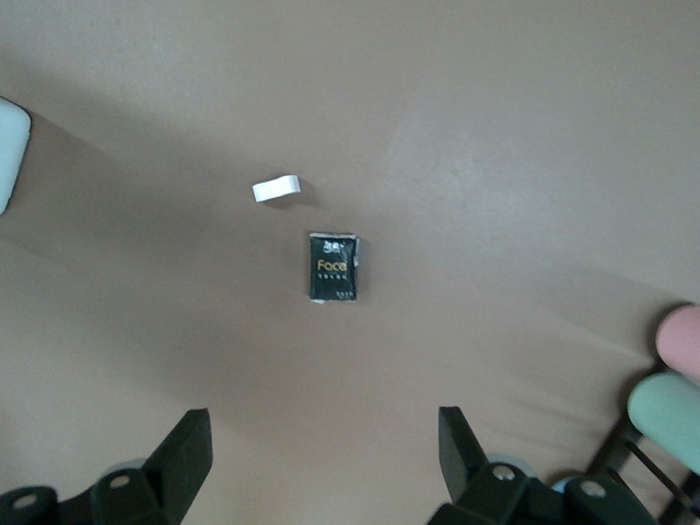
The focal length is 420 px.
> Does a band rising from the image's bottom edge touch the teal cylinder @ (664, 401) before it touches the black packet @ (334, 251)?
Yes
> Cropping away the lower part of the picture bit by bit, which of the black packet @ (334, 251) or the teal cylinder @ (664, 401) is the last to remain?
The black packet
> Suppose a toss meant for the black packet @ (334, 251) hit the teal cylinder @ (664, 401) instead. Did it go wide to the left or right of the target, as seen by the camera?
Right
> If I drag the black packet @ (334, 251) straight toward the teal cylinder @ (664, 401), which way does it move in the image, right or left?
Right
